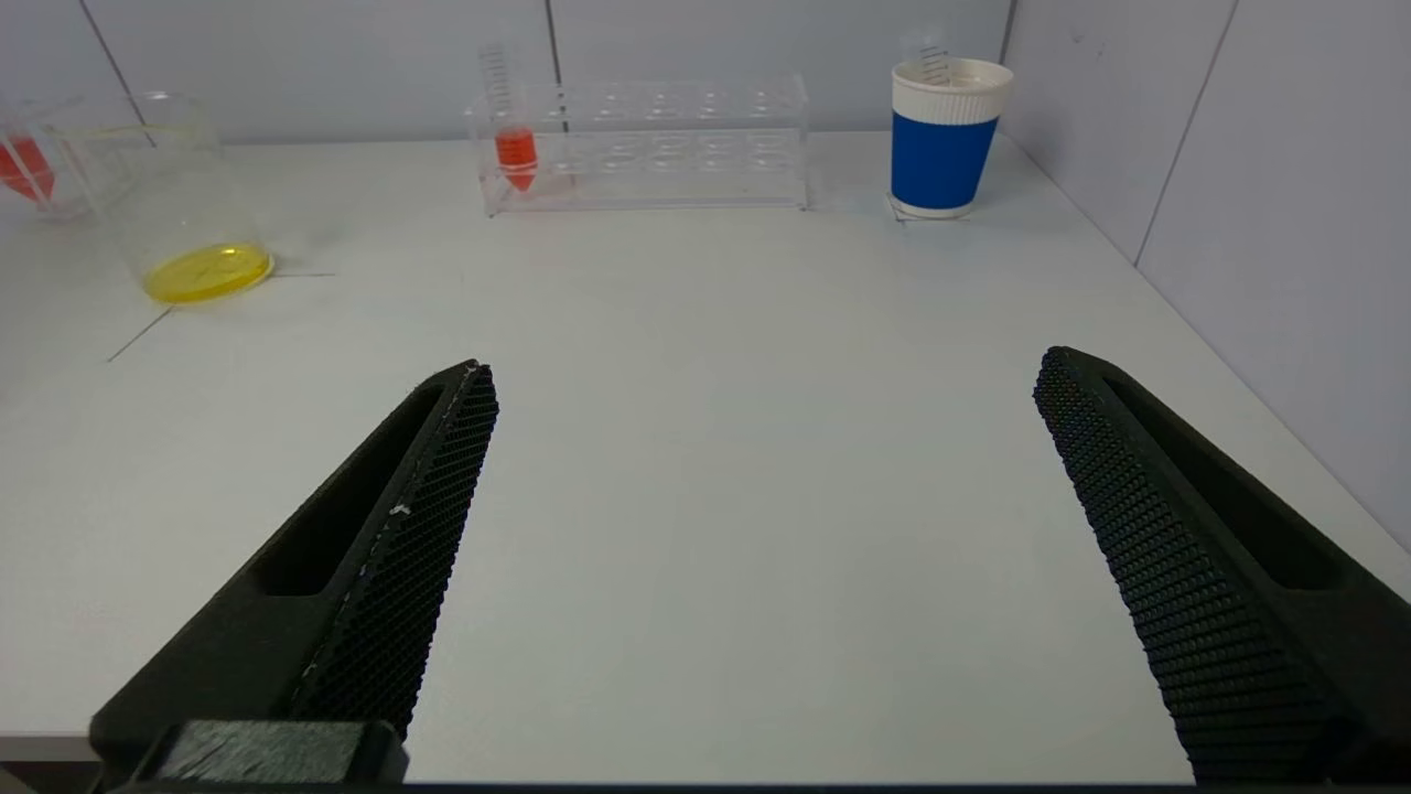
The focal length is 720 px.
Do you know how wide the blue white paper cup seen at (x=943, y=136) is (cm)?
approximately 6.3 cm
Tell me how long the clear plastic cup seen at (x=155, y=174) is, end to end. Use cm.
approximately 14.5 cm
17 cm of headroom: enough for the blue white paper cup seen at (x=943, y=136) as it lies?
yes
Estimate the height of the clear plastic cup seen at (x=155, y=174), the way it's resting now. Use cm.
approximately 10.3 cm
